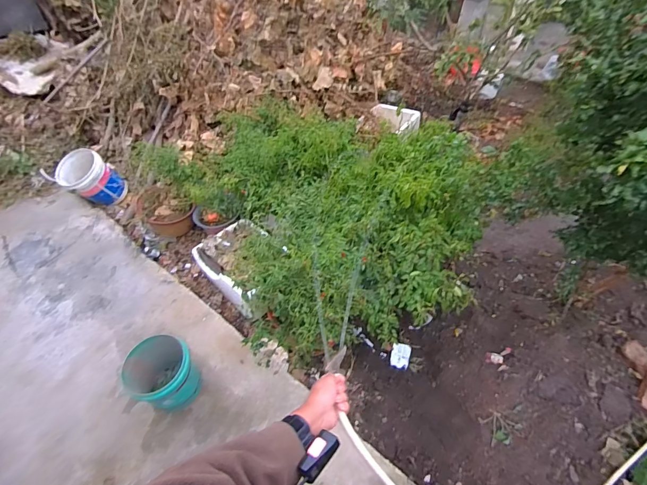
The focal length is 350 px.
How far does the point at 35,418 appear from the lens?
1547mm

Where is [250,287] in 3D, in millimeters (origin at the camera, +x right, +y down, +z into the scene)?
(-320, 201, 1537)

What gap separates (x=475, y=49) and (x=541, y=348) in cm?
142.9

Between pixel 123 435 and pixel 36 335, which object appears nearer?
pixel 123 435

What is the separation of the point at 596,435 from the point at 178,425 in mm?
1794

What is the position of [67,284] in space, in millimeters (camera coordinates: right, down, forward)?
(-1479, 244, 2007)

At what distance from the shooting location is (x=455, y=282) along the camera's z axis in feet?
5.08

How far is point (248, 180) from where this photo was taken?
2.17m

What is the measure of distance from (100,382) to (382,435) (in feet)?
4.35

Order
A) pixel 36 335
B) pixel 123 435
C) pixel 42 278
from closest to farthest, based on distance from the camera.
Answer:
pixel 123 435
pixel 36 335
pixel 42 278

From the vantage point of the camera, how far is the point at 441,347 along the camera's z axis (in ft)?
6.11

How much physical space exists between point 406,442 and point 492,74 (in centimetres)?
219.4

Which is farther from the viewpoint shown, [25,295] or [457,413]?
[25,295]

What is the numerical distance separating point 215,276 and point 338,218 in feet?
2.63

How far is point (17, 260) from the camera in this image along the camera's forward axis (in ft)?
7.01

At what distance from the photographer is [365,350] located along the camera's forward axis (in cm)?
187.7

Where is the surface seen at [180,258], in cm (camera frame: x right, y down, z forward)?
(-97.4, 11.0, 236.7)

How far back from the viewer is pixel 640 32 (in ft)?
3.21

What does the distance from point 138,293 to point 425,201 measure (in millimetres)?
1644

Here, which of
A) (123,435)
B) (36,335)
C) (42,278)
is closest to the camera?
(123,435)

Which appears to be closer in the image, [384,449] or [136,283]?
[384,449]

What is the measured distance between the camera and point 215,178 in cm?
213.7

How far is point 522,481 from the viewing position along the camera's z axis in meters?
1.41
